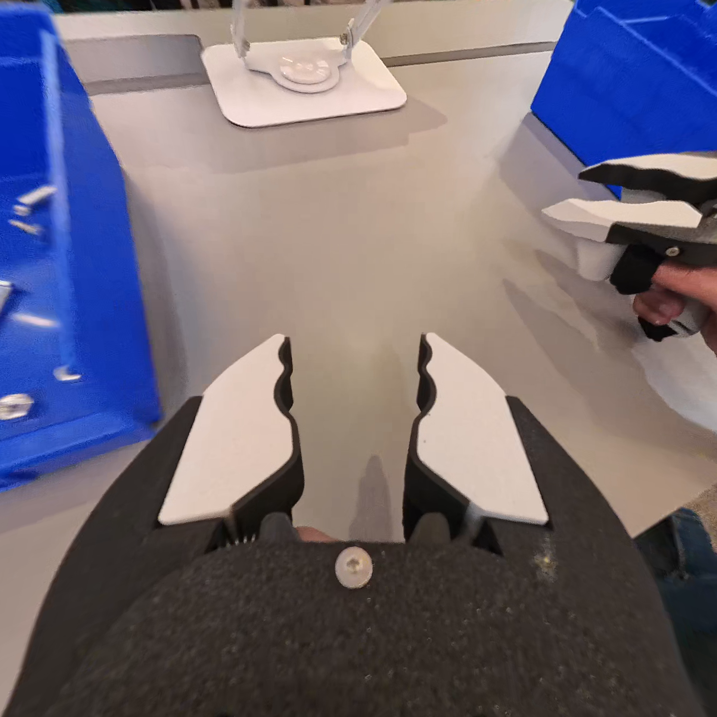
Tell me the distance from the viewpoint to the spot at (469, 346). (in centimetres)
25.3

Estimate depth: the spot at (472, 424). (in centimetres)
8.1

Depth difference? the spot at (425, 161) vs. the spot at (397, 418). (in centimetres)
12.0

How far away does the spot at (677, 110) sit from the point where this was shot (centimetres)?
27.5

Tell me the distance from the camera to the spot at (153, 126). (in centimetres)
31.9

